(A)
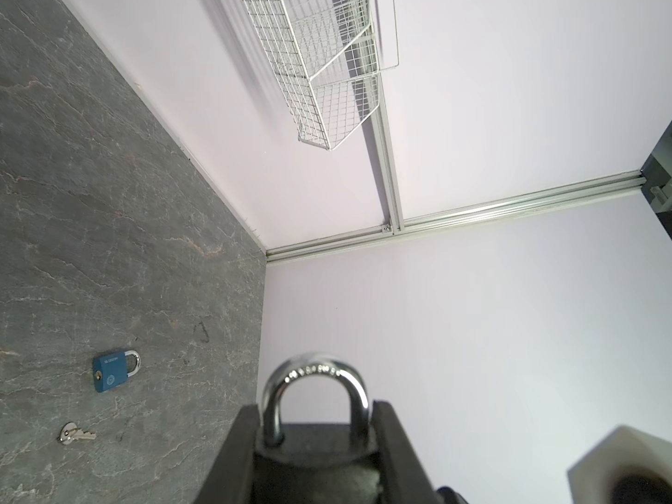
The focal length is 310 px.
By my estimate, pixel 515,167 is 0.756 m from the camera.
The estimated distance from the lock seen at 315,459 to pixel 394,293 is 0.766 m.
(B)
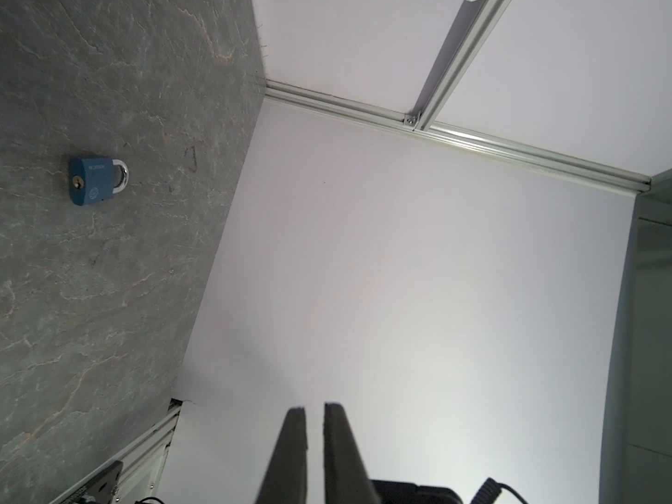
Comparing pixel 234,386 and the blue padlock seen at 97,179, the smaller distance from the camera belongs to the blue padlock seen at 97,179.
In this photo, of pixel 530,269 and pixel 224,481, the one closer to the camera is pixel 224,481.
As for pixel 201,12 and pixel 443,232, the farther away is pixel 443,232.
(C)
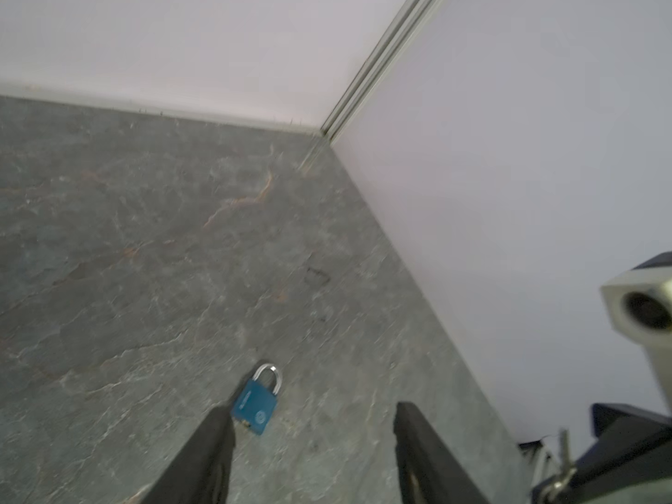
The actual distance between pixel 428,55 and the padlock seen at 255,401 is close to 0.619 m.
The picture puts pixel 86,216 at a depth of 0.304 m.
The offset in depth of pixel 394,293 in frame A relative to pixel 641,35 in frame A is 0.286 m.
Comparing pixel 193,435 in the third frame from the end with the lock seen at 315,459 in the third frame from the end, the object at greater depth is pixel 193,435 in the third frame from the end.
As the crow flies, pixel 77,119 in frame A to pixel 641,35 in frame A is 0.858 m.
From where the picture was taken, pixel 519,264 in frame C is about 0.556 m away.
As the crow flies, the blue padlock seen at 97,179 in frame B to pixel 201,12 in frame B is 0.259 m.
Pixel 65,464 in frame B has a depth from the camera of 0.324 m.
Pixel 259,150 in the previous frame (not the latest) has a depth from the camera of 0.741 m.
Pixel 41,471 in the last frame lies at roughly 0.203 m from the camera.
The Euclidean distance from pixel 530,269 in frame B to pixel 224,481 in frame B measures 0.827 m.
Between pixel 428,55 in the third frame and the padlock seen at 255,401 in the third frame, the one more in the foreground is the padlock seen at 255,401 in the third frame.
